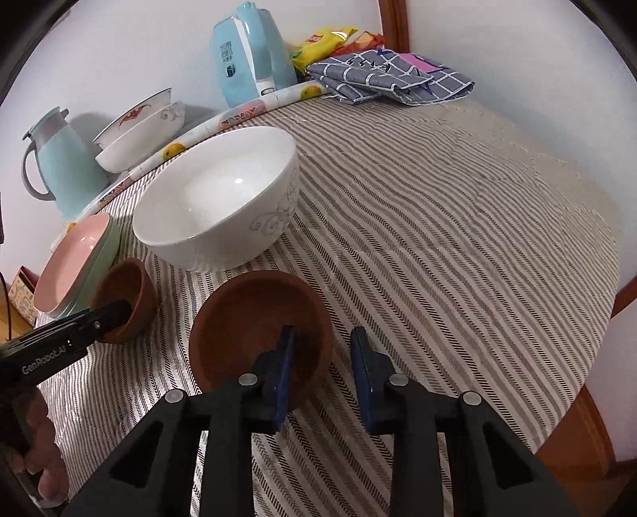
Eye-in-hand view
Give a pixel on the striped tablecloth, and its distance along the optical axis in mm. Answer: 437,238, 155 mm
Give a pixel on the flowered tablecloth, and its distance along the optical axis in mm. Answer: Not found.
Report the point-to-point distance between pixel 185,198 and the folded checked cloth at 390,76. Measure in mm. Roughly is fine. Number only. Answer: 341
